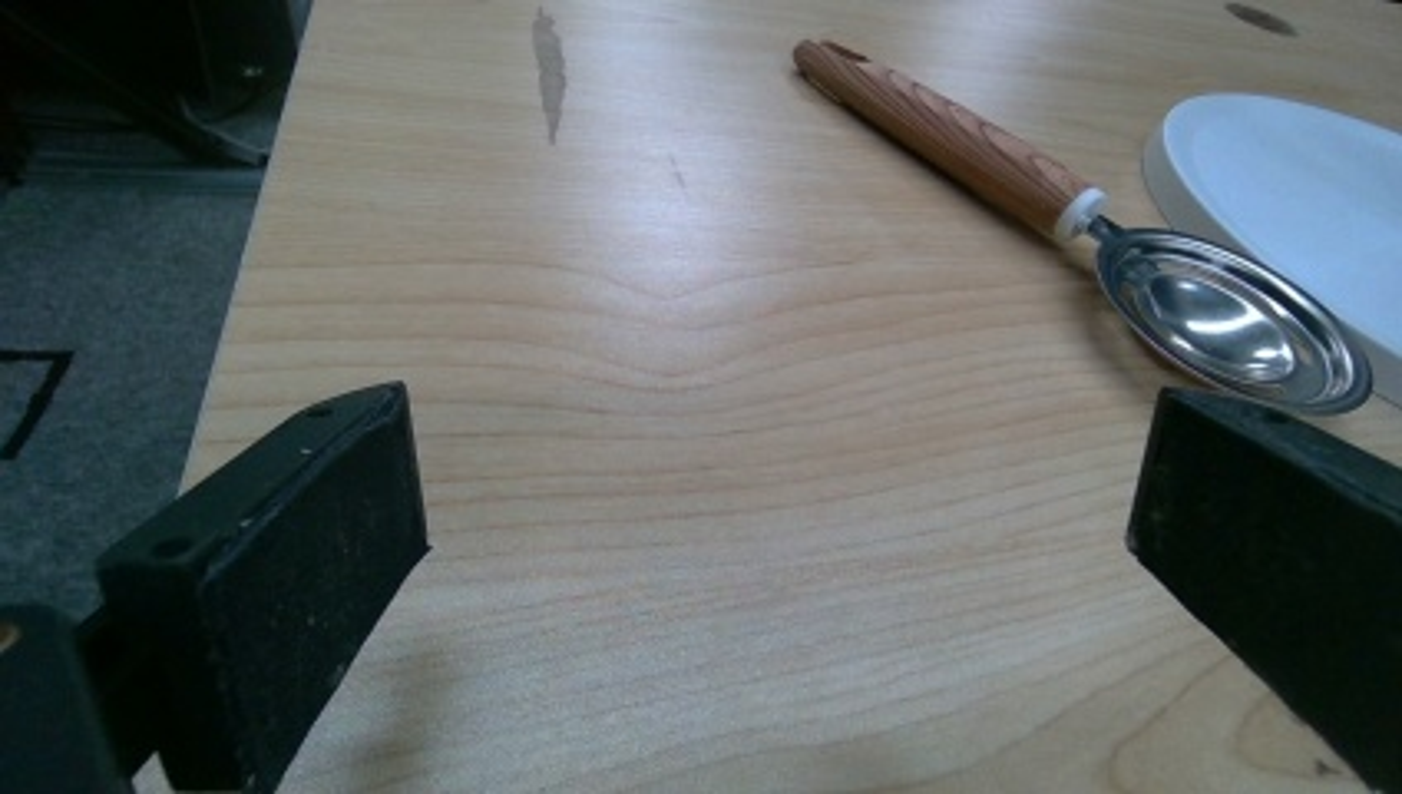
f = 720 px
Check whether the width of the wooden-handled scoop near [1023, 183] is under 2 inches.
Answer: yes
For this image, determine the depth of the wooden-handled scoop near [1023, 183].
Answer: approx. 8.4 inches
